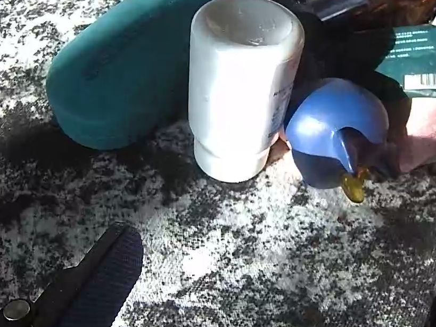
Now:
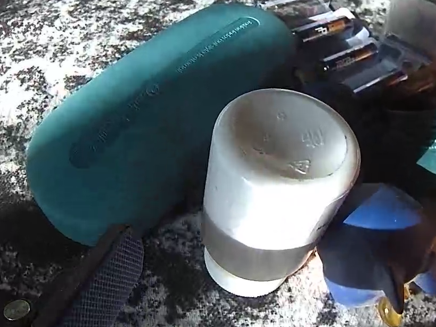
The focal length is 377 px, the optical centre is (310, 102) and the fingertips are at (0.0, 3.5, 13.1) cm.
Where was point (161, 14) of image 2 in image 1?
out of view
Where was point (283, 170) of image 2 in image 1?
[242, 42]
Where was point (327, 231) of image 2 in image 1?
[289, 110]
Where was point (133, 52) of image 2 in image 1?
out of view
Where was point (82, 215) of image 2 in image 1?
[94, 117]
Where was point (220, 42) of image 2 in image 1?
out of view
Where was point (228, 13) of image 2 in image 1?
out of view
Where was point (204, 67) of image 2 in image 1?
[190, 1]
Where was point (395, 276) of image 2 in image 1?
[352, 152]
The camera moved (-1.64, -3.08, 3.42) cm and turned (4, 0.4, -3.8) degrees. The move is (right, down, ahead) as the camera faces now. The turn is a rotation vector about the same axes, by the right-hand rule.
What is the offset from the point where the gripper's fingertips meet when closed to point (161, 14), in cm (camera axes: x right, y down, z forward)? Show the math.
In image 1: out of view, so can't triangulate
Depth ≈ 22.3 cm
Right of the camera ≈ -9.5 cm
Down from the camera ≈ -5.6 cm
From the fingertips = (right, down, depth) - fingertips = (-9.5, -5.6, 22.3) - (0.0, 3.5, 13.1) = (-9.5, -9.1, 9.2) cm
Between the fingers? no
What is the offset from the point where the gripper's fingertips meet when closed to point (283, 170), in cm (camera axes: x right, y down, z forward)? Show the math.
In image 1: (242, 42)
Lens distortion: small
Corrected for the turn = (242, 42) rotated by (-4, -0.4, 3.8) degrees = (243, 64)
Disparity in y = 64 - 170 = -106 px
Pixels from centre = 64 - 102 = -38 px
Depth = (focal length · move down - pixels from centre · move ahead) / disparity = (377 · (-3.08) - (-38) · 3.42) / (-106) = (-1161.16 - (-129.96)) / (-106) = -1031.2 / (-106) = 9.7 cm
Right of the camera = (x - centre x) · depth / focal length = (283 - 310) · 9.7 / 377 = -0.7 cm
Down from the camera = (y - centre y) · depth / focal length = (170 - 102) · 9.7 / 377 = 1.7 cm
From the fingertips = (right, down, depth) - fingertips = (-0.7, 1.7, 9.7) - (0.0, 3.5, 13.1) = (-0.7, -1.8, -3.4) cm
Between the fingers? no
